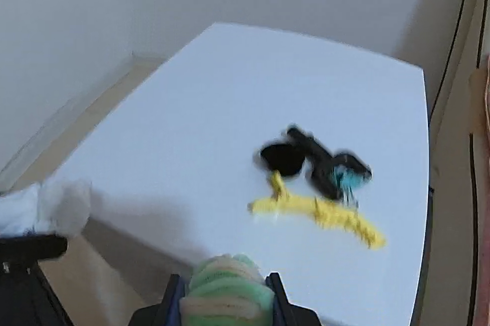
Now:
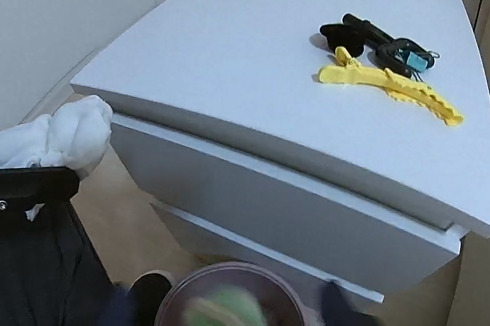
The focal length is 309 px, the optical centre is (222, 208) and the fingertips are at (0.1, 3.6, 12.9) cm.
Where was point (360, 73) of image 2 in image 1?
[290, 205]
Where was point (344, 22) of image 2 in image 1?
[287, 138]
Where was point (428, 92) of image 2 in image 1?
[353, 220]
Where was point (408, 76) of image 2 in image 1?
[340, 198]
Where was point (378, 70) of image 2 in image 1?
[308, 198]
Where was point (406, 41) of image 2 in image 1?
[345, 156]
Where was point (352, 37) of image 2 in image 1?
[292, 154]
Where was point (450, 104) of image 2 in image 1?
[374, 230]
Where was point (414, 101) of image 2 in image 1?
[341, 227]
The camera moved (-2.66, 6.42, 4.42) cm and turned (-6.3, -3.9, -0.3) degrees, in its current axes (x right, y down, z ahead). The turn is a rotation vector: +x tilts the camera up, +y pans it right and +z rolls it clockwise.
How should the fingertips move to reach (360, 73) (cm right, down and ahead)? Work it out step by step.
Match in image 1: (290, 205)
Lens distortion: too large to triangulate
Depth ≈ 17.9 cm
Right of the camera ≈ 9.3 cm
Down from the camera ≈ -9.1 cm
From the fingertips = (right, down, depth) - fingertips = (9.3, -9.1, 17.9) - (0.1, 3.6, 12.9) = (9.2, -12.7, 5.0) cm
Between the fingers? no
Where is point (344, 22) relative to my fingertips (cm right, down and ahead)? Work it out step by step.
Match in image 1: (287, 138)
Lens distortion: too large to triangulate
Depth ≈ 21.5 cm
Right of the camera ≈ 10.5 cm
Down from the camera ≈ -16.0 cm
From the fingertips = (right, down, depth) - fingertips = (10.5, -16.0, 21.5) - (0.1, 3.6, 12.9) = (10.4, -19.6, 8.6) cm
Between the fingers? no
